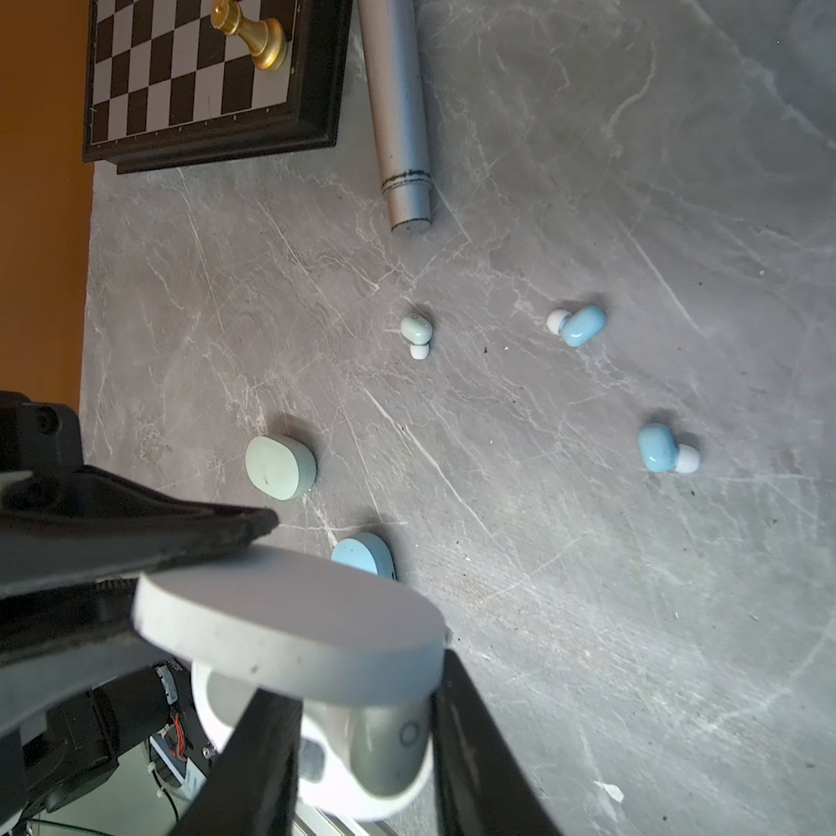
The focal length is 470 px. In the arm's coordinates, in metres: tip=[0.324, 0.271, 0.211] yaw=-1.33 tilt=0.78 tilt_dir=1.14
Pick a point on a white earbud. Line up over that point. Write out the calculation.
White earbud: at (386, 746)
Going straight down, the gripper lands at: (581, 499)
Error right in the image ≈ 0.006 m (measured parallel to the ground, though from here the point appears left of the landing spot)
Error up in the image ≈ -0.013 m
Image right, in the arm's axes = (cos(yaw), sin(yaw)) = (cos(-1.33), sin(-1.33)) = (0.238, -0.971)
Image up, in the arm's axes = (-sin(yaw), cos(yaw)) = (0.971, 0.238)
Move = error right × image right + error up × image up = 0.006 × (0.238, -0.971) + (-0.013) × (0.971, 0.238) = (-0.011, -0.009) m
Goal = tip + move = (0.324, 0.271) + (-0.011, -0.009) = (0.313, 0.262) m
Distance to move = √((-0.011)² + (-0.009)²) = 0.014 m
Lined up already (within 0.02 m)? 0.014 < 0.02, so yes
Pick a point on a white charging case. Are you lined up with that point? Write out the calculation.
White charging case: at (346, 800)
Going straight down, the gripper lands at: (581, 499)
Error right in the image ≈ -0.004 m
Error up in the image ≈ -0.028 m
Image right, in the arm's axes = (cos(yaw), sin(yaw)) = (cos(-1.33), sin(-1.33)) = (0.238, -0.971)
Image up, in the arm's axes = (-sin(yaw), cos(yaw)) = (0.971, 0.238)
Move = error right × image right + error up × image up = -0.004 × (0.238, -0.971) + (-0.028) × (0.971, 0.238) = (-0.028, -0.003) m
Goal = tip + move = (0.324, 0.271) + (-0.028, -0.003) = (0.296, 0.268) m
Distance to move = √((-0.028)² + (-0.003)²) = 0.028 m
Lined up (within 0.02 m)? 0.028 ≥ 0.02, so no
